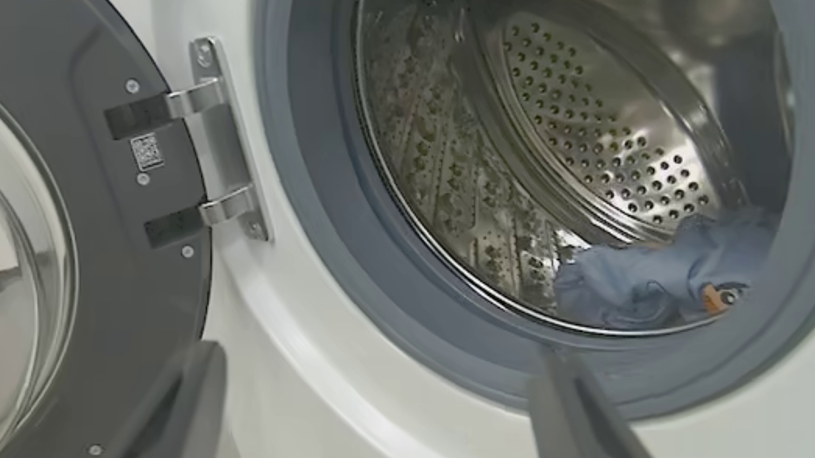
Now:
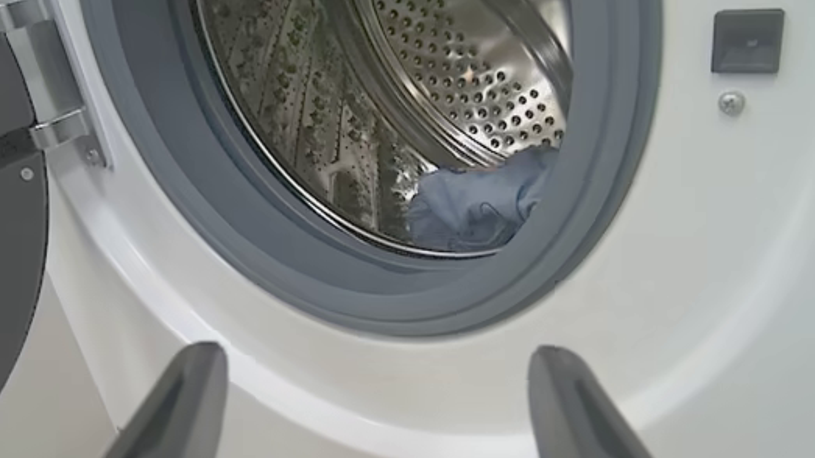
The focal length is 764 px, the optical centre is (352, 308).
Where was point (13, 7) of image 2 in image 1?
[192, 93]
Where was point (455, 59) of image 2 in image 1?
[593, 125]
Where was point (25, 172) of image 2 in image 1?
[186, 249]
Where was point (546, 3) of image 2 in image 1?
[694, 70]
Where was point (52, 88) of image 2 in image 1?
[221, 167]
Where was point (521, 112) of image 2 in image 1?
[662, 178]
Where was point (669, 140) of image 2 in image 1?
out of view
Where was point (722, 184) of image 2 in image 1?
out of view
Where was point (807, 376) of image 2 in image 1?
out of view
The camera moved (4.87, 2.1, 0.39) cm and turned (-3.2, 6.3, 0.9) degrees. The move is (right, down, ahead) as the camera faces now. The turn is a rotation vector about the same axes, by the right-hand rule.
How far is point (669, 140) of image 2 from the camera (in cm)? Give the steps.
Match in image 1: out of view, so can't triangulate
Depth by eye ≈ 30.1 cm
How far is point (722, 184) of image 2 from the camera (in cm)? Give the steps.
Match in image 1: out of view, so can't triangulate
Depth by eye ≈ 29.6 cm
